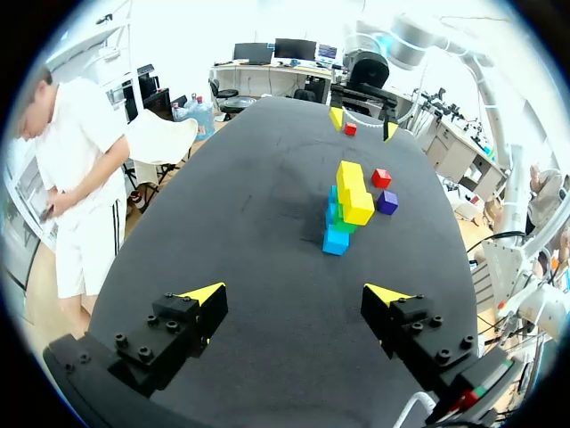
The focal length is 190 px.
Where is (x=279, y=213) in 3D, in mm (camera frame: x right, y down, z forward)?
(-24, -8, 305)

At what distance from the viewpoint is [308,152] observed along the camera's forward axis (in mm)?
432

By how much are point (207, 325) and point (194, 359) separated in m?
0.161

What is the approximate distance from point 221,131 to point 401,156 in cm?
55.1

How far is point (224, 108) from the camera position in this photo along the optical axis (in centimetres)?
122.0

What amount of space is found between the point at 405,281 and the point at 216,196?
0.351 meters

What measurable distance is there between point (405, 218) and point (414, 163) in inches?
11.36

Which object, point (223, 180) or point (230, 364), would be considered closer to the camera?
point (230, 364)

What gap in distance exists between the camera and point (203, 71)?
1.747m

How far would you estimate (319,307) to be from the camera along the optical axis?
22.0 cm

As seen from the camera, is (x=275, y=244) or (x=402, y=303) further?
(x=275, y=244)

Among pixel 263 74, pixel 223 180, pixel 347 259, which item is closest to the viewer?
pixel 347 259

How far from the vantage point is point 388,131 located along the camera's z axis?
28.1cm

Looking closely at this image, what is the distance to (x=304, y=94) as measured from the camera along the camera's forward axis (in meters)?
1.906

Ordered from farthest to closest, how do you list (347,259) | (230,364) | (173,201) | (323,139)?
(323,139) → (173,201) → (347,259) → (230,364)

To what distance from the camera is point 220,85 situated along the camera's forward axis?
260.5 cm

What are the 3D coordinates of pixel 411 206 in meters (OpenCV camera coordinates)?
(0.266, -0.026, 0.363)

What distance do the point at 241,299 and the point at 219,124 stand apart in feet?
7.392

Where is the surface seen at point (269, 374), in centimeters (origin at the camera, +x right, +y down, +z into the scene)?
(-2.8, 17.9, 16.0)

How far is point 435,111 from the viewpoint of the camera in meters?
1.554

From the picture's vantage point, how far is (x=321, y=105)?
0.692 metres

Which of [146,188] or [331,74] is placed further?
[331,74]

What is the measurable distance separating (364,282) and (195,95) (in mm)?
2409
